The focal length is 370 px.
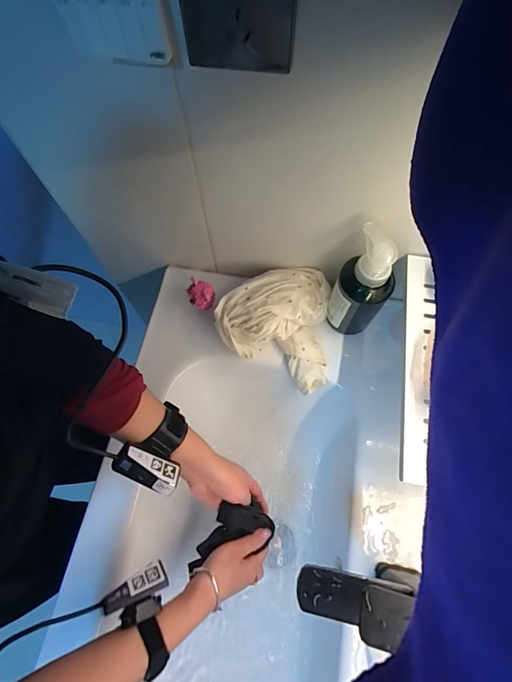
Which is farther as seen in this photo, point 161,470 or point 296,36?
point 161,470

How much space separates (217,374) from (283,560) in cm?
30.8

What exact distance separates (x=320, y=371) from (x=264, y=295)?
14.3cm

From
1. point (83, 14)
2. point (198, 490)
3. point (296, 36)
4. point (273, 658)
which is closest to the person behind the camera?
point (83, 14)

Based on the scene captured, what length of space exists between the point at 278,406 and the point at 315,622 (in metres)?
0.304

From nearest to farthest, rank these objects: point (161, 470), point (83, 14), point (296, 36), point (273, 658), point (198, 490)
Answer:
1. point (83, 14)
2. point (296, 36)
3. point (161, 470)
4. point (198, 490)
5. point (273, 658)

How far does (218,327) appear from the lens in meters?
0.538

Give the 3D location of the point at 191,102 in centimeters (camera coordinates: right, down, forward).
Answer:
(-6.1, -22.6, 33.6)

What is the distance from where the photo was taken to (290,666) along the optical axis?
1.681 ft

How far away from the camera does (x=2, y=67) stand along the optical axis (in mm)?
335

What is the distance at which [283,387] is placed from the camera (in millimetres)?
597

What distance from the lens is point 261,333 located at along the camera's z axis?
0.513 meters

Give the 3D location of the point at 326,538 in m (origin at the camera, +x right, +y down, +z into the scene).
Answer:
(0.110, 0.308, 0.587)

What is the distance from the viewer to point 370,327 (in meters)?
0.604

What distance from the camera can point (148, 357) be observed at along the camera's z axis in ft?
1.906

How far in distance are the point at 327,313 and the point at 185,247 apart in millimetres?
244

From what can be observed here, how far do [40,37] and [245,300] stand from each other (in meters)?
0.350

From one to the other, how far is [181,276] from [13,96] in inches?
12.58

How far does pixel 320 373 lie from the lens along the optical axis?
552mm

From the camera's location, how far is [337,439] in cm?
60.5

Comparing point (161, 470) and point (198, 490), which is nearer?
point (161, 470)

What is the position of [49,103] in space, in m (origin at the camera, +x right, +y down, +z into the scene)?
(-0.217, -0.249, 0.369)

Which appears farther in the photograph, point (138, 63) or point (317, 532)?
point (317, 532)
